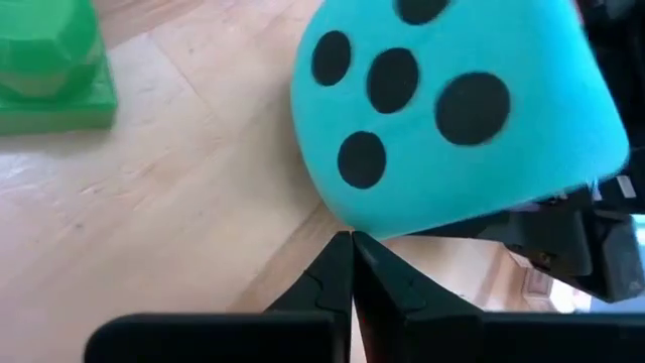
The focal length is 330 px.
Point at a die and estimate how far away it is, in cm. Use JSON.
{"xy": [458, 119], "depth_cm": 7.8}
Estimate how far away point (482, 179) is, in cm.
7.8
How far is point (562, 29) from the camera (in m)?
0.064
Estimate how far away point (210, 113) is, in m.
0.117
